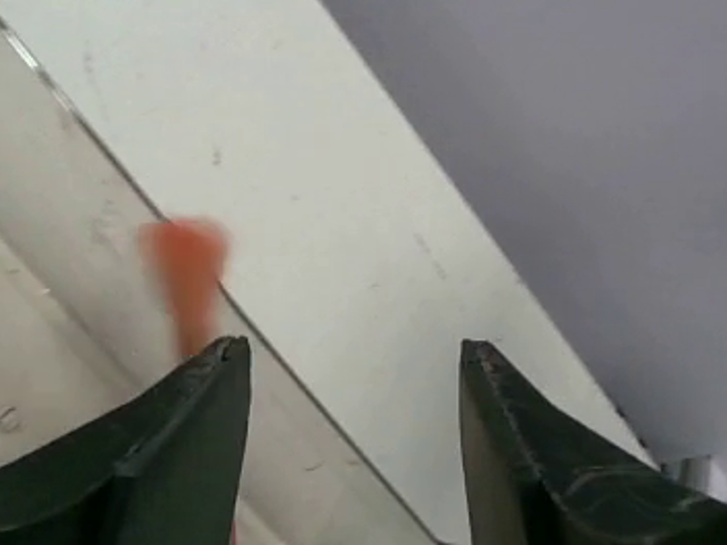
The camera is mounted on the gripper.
Query: Which sits further from the lens, the spot at <554, 370> or the spot at <145, 29>?
Result: the spot at <554, 370>
Query: Straight-line distance, the spot at <554, 370> to the spot at <83, 325>?
Result: 0.276 m
Query: Which is nearer in depth, the spot at <500, 31> or the spot at <217, 221>?
Result: the spot at <217, 221>
Query: Which is farther from the spot the photo was taken from, the spot at <83, 325> or the spot at <178, 508>?
Result: the spot at <83, 325>
Query: please estimate depth for the spot at <630, 135>
Result: 0.430 m
